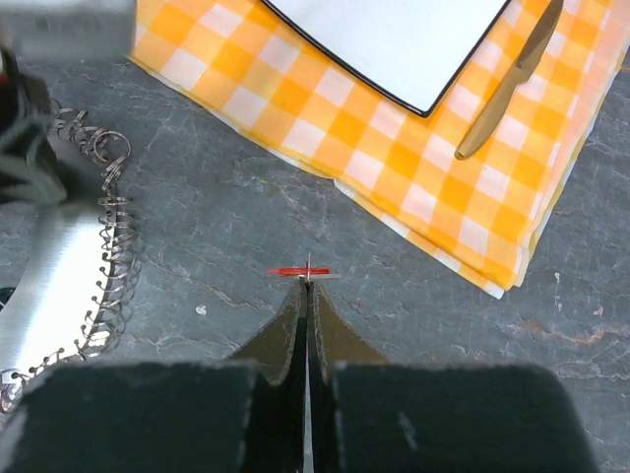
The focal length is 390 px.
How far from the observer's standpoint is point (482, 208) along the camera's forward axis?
306 millimetres

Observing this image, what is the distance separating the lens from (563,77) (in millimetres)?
344

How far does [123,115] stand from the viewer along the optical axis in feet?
0.897

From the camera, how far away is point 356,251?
290 mm

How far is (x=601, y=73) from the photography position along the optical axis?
351 millimetres

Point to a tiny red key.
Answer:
(300, 271)

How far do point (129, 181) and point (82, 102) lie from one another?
6.6 centimetres

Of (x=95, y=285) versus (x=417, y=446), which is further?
(x=95, y=285)

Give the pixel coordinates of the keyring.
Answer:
(113,212)

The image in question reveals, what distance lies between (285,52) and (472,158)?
0.172 meters

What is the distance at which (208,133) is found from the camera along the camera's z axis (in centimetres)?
28.3

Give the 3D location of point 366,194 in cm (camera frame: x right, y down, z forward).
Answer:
(3.9, -3.1, 27.8)

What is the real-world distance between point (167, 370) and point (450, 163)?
1.025 feet

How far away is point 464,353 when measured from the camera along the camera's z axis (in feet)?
0.964

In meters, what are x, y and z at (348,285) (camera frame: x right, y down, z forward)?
(0.026, 0.035, 0.285)

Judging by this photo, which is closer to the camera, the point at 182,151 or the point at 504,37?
the point at 182,151

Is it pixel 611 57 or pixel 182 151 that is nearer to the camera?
pixel 182 151

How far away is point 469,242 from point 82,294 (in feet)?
0.906

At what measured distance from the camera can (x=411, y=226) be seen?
285mm
